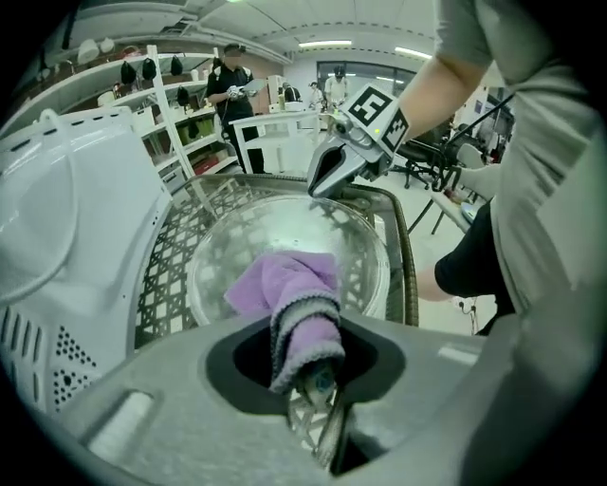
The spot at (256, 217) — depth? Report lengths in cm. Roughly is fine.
24 centimetres
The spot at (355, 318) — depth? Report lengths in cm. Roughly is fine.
8 centimetres
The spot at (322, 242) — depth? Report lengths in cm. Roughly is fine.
22 centimetres
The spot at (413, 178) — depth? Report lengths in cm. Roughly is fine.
176 centimetres
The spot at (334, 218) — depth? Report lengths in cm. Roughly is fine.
23 centimetres
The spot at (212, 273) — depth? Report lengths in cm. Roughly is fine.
17 centimetres
